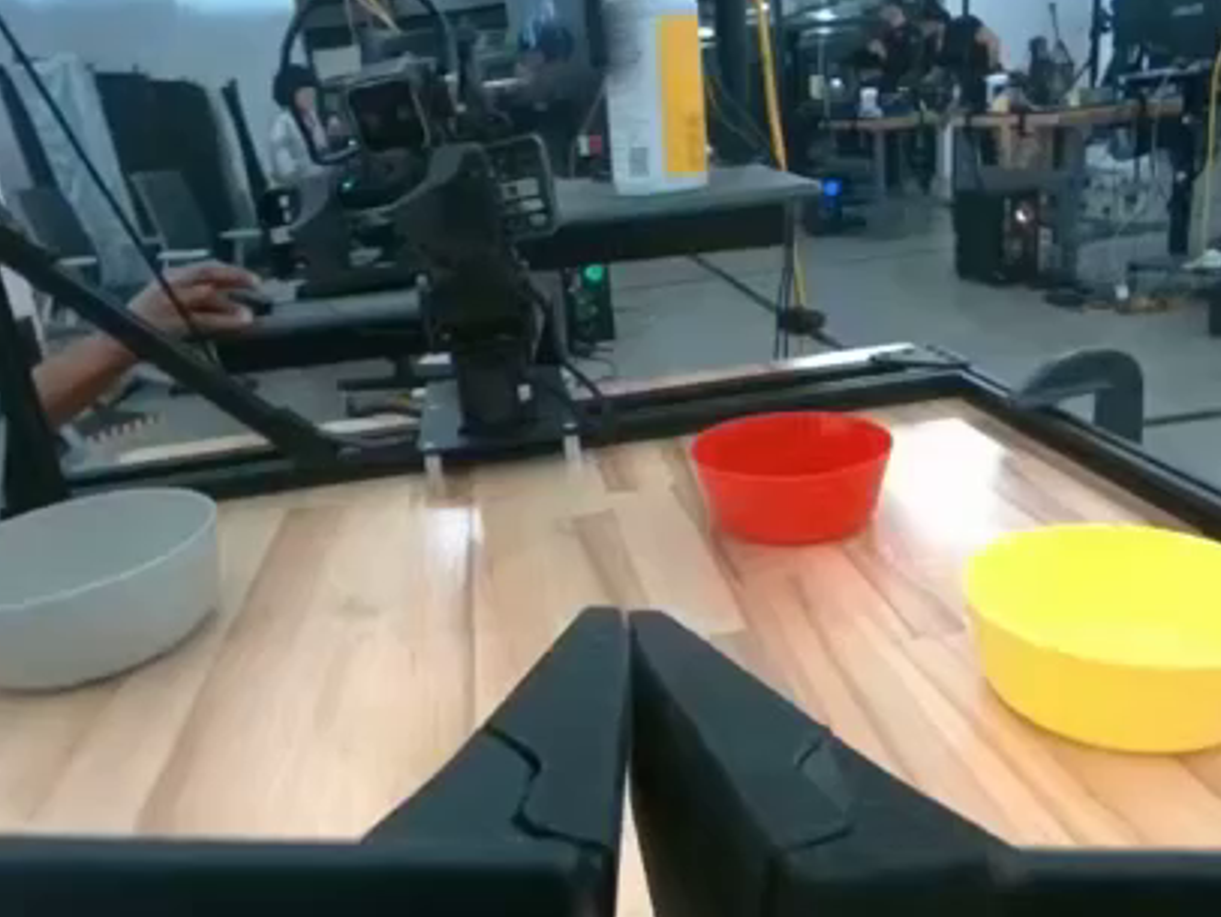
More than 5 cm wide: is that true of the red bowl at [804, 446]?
yep
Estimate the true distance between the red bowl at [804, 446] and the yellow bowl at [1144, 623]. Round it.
23 cm
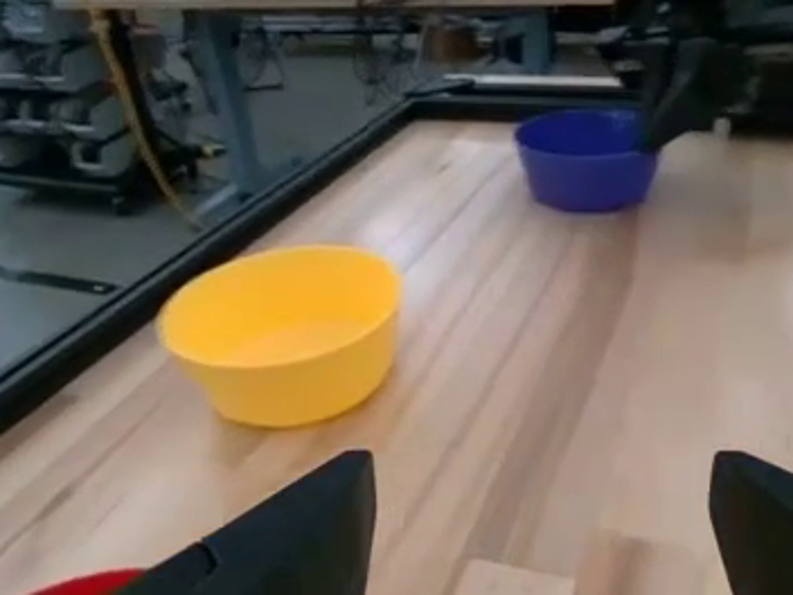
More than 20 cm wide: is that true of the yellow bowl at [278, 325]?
nope
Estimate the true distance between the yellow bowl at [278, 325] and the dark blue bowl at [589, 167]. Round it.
25 cm
